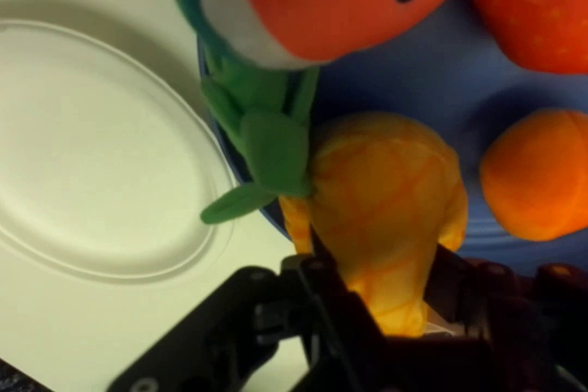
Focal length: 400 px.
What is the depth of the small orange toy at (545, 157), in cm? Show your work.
Actual size ≈ 5.1 cm
Opposite edges: (523, 118), (585, 227)
Apparent size = √((585 − 523)² + (227 − 118)²) = 125 px
Distance = focal length × actual size ÷ apparent size = 400 × 5.1 ÷ 125 = 16.3 cm
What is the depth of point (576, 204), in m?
0.156
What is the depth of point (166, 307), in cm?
31.5
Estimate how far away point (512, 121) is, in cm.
18.8
